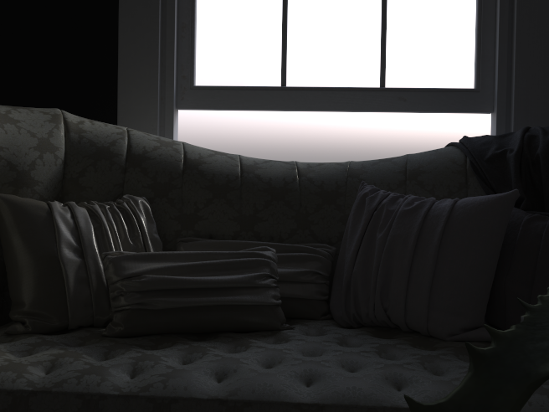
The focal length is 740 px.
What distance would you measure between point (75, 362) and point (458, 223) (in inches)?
45.0

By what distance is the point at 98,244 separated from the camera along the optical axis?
2287mm

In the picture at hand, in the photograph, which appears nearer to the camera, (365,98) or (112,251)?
(112,251)

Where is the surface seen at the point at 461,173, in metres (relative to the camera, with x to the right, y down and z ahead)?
(0.64, -0.11, 2.56)

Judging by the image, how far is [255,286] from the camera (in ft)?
7.19

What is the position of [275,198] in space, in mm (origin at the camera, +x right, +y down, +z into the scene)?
(4, -28, 2604)

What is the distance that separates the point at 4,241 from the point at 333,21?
5.56ft

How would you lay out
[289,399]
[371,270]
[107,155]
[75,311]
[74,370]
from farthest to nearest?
[107,155] → [371,270] → [75,311] → [74,370] → [289,399]

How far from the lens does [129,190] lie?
2593mm

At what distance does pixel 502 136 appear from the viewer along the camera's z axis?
2636mm

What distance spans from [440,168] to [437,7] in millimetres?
923

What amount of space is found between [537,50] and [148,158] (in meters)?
1.65

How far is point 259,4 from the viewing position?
3211 mm

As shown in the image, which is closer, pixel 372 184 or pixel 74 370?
pixel 74 370

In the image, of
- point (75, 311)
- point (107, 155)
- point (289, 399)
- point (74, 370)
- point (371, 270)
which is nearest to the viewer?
point (289, 399)

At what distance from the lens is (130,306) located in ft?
6.79

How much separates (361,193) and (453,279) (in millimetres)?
465

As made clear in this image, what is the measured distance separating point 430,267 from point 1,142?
1.40 meters

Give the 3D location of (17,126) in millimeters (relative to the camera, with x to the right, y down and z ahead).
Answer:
(-853, -263, 2452)

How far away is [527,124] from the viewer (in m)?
3.06

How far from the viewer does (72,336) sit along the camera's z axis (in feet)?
6.86

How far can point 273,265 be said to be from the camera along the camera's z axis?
89.5 inches

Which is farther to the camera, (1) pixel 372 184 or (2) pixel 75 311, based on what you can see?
(1) pixel 372 184
